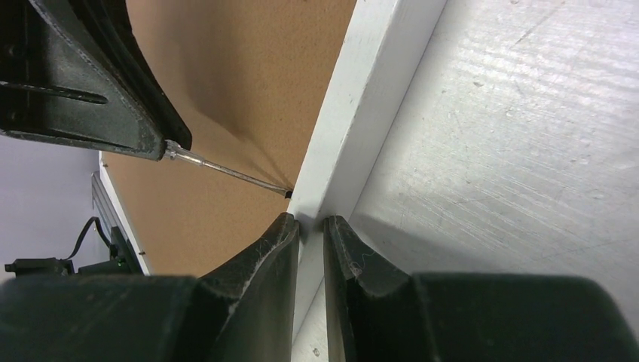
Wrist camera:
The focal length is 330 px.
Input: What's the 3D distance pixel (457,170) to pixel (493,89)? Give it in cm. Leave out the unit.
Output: 3.0
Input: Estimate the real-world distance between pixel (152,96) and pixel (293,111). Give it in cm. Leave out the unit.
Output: 7.5
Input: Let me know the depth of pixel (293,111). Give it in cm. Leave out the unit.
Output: 16.1
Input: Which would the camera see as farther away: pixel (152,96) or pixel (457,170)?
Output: pixel (152,96)
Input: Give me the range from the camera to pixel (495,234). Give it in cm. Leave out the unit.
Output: 11.1
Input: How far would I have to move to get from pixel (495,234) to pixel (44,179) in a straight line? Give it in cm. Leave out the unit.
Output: 79.7
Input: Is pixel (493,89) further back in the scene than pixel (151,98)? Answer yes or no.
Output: no
